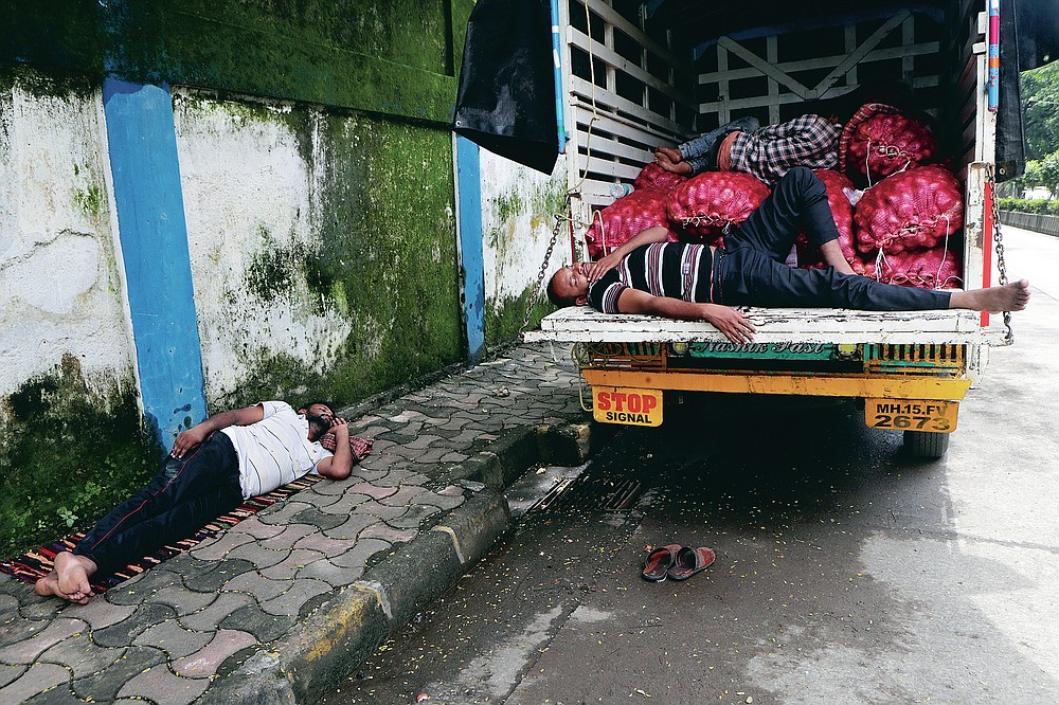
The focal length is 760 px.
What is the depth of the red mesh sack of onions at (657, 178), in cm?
482.4
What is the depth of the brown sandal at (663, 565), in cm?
297.5
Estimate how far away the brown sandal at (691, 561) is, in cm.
293.2
